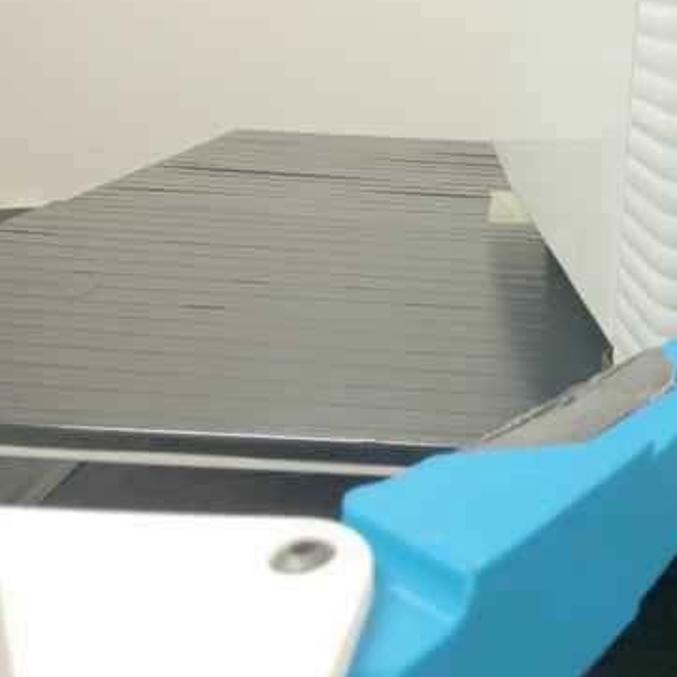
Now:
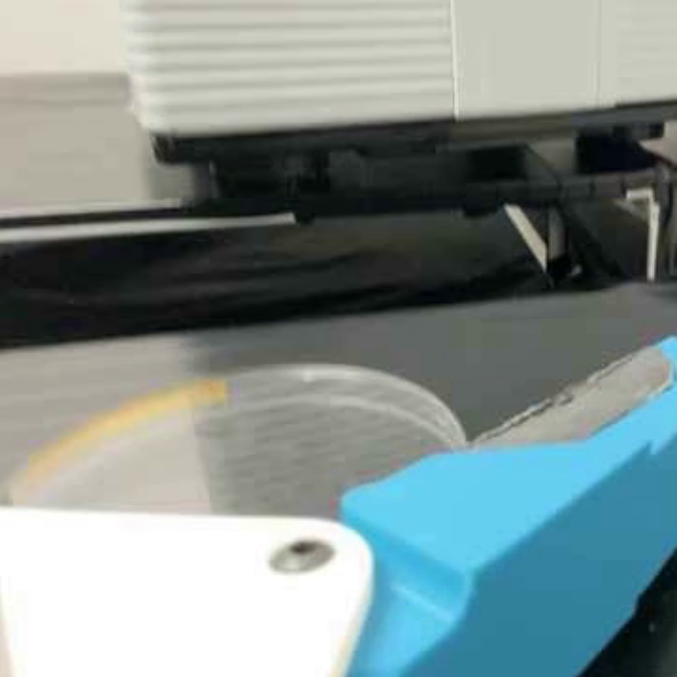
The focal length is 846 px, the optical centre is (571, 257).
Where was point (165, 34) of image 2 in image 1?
out of view
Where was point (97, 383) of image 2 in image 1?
out of view
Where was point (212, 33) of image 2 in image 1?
out of view
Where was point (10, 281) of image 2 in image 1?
hidden
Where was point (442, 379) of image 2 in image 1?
out of view
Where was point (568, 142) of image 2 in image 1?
out of view
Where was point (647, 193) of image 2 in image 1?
out of view
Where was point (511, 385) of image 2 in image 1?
out of view
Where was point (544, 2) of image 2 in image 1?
out of view
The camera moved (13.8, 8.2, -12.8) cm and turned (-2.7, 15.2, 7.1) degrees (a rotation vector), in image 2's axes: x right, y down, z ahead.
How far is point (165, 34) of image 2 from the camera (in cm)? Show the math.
Match in image 1: out of view, so can't triangulate
Estimated depth ≈ 33.0 cm
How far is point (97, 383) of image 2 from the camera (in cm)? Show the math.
Match in image 1: out of view, so can't triangulate
Estimated depth ≈ 23.3 cm
